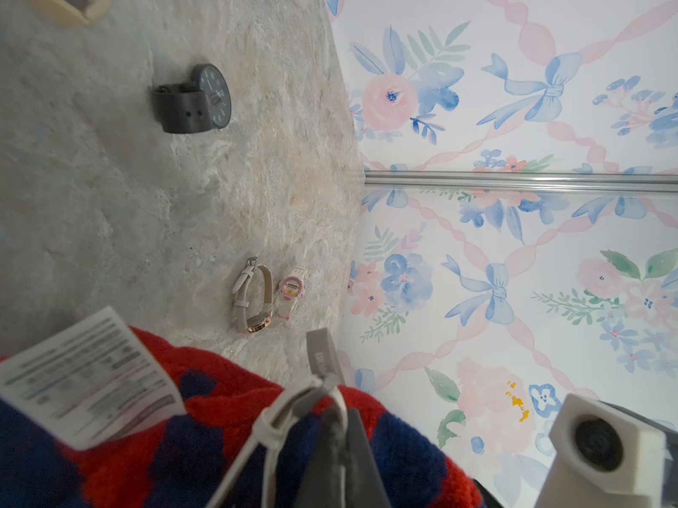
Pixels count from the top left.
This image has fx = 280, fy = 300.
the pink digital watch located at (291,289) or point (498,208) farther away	point (498,208)
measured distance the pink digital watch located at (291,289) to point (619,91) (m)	0.65
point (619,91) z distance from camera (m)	0.50
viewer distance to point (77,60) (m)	0.14
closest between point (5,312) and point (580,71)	point (5,312)
